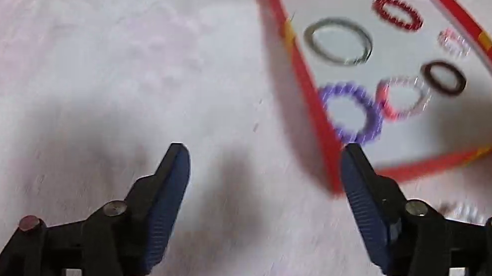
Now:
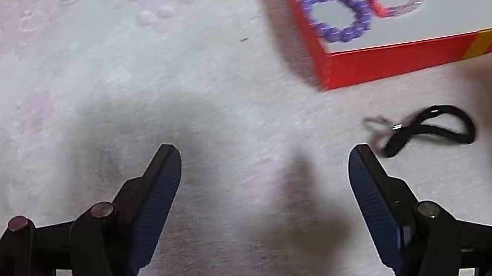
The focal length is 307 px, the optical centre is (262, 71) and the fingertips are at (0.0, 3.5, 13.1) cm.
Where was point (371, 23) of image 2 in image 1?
[381, 128]
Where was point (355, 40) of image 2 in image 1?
[367, 145]
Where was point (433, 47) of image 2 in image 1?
[438, 165]
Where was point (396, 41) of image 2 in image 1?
[404, 153]
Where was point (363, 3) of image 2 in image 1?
[376, 103]
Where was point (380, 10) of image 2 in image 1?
[390, 113]
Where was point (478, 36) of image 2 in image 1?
[477, 153]
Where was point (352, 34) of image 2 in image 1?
[364, 138]
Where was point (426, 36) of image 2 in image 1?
[429, 147]
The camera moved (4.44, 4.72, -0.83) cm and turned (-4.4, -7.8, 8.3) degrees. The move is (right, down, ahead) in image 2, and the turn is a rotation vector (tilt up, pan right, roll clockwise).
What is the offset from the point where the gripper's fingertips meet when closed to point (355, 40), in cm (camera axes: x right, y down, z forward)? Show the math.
In image 1: (367, 145)
Lens distortion: small
Corrected for the turn = (367, 145) rotated by (4.4, 7.8, -8.3) degrees = (423, 105)
Parallax in x = 423 - 355 = 68 px
Pixels from centre = 423 - 262 = 161 px
Depth = (focal length · move right - pixels from centre · move ahead) / parallax = (307 · 4.44 - 161 · (-0.83)) / 68 = (1363.08 - (-133.63)) / 68 = 1496.71 / 68 = 22.0 cm
Right of the camera ≈ 6.9 cm
Down from the camera ≈ -2.3 cm
Offset = (right, down, depth) - fingertips = (6.9, -2.3, 22.0) - (0.0, 3.5, 13.1) = (6.9, -5.8, 8.9) cm
Would closing now pinch that exact spot? no
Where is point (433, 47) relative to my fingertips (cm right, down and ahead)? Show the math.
In image 1: (438, 165)
Lens distortion: too large to triangulate
Depth ≈ 17.4 cm
Right of the camera ≈ 11.0 cm
Down from the camera ≈ -1.5 cm
Offset = (right, down, depth) - fingertips = (11.0, -1.5, 17.4) - (0.0, 3.5, 13.1) = (11.0, -5.0, 4.3) cm
Would closing now pinch that exact spot? no
